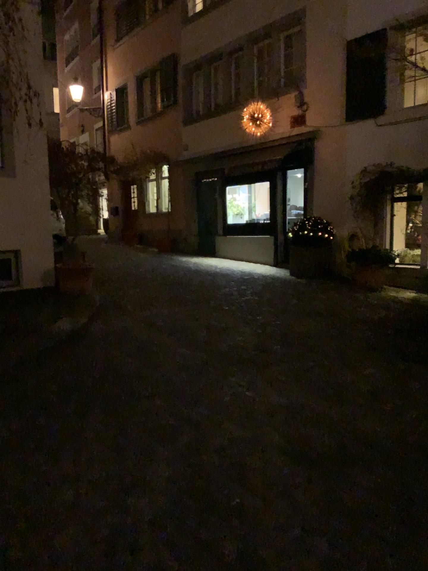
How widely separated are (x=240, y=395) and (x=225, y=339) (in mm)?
1477

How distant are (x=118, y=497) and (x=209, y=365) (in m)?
1.96

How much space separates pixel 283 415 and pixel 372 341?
2.03m

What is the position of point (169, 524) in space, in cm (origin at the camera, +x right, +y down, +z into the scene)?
(-19, 104, 202)

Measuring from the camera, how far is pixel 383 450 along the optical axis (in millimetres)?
2695

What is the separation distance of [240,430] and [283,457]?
0.38 m

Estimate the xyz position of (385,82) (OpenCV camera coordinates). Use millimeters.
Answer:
(1643, -1872, 4516)

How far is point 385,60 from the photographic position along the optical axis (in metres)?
4.32

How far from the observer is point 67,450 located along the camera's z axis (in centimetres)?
265

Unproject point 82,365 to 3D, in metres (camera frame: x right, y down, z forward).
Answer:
(-1.13, 0.75, 4.09)

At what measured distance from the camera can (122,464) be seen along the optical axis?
8.28ft

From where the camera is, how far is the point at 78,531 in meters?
1.98

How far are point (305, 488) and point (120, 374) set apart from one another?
202 centimetres

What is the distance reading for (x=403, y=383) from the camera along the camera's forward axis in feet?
12.1

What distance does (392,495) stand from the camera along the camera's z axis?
2.26 meters

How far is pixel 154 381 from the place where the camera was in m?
3.75

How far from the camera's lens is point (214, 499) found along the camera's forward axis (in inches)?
86.9
